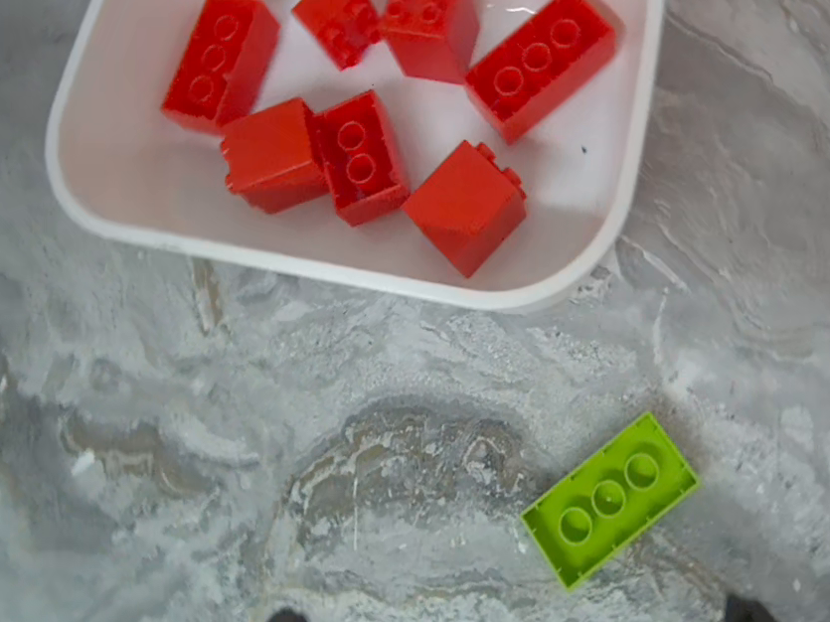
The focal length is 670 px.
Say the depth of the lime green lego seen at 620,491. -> 25.5 cm
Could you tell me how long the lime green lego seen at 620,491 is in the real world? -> 6.4 cm
